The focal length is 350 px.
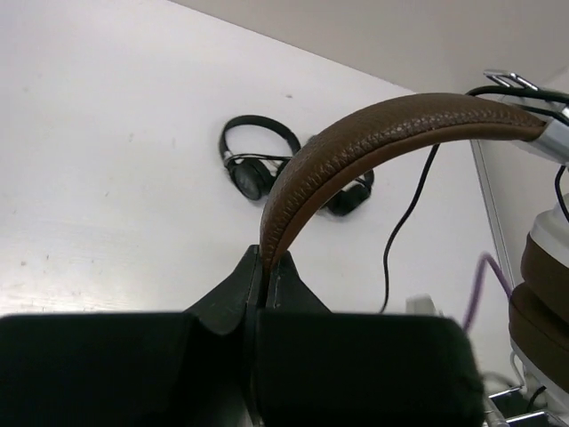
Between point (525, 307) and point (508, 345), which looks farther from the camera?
point (508, 345)

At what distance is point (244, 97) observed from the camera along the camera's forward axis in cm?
65.7

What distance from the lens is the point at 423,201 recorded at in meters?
0.752

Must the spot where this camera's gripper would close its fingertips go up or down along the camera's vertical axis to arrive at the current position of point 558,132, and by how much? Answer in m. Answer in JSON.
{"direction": "up", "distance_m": 0.043}

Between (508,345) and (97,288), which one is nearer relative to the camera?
(97,288)

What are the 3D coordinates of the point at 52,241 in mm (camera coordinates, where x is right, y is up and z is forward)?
(-300, -32, 446)

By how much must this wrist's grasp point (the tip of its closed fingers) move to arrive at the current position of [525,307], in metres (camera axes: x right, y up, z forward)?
(0.126, -0.028, 0.022)

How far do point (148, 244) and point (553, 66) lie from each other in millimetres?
955

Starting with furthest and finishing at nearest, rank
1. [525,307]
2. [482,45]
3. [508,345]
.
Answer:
[482,45] → [508,345] → [525,307]

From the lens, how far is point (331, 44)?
2.499 feet

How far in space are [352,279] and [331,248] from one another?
0.065 m

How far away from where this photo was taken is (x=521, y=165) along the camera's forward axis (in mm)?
876

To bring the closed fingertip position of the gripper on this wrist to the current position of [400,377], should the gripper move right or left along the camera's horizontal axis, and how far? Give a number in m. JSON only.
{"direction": "right", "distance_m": 0.016}

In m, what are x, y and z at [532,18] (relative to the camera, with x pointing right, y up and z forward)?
(0.494, 0.396, 0.690)

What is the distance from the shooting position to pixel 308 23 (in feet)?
2.342

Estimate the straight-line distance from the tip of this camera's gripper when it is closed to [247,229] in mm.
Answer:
418

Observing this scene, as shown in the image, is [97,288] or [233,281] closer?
[233,281]

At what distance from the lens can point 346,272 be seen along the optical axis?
1.998ft

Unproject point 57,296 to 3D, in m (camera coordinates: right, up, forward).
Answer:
(-0.281, -0.099, 0.427)

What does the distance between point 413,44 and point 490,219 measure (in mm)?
449

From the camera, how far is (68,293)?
1.420 feet

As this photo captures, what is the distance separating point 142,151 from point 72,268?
7.81 inches

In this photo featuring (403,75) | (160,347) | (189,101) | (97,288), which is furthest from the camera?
(403,75)

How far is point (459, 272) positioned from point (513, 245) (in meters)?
0.243

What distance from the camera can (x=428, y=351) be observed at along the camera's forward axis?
0.104ft

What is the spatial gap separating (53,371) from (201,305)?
2.20 inches

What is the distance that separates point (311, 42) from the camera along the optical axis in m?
0.758
